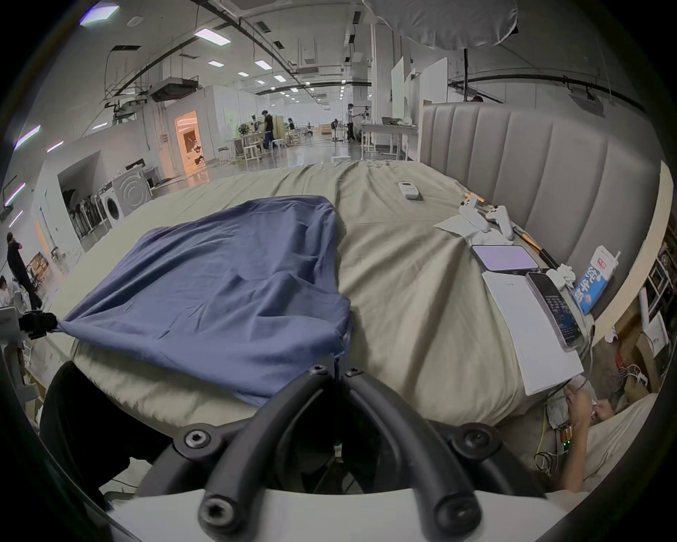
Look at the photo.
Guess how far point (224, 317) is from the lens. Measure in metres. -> 0.209 m
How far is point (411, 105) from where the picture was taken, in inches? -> 107.9 in
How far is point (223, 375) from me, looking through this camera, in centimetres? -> 14.4 cm
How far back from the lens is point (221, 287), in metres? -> 0.260 m
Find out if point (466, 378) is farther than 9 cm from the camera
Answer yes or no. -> Yes
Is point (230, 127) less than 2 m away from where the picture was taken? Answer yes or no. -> No
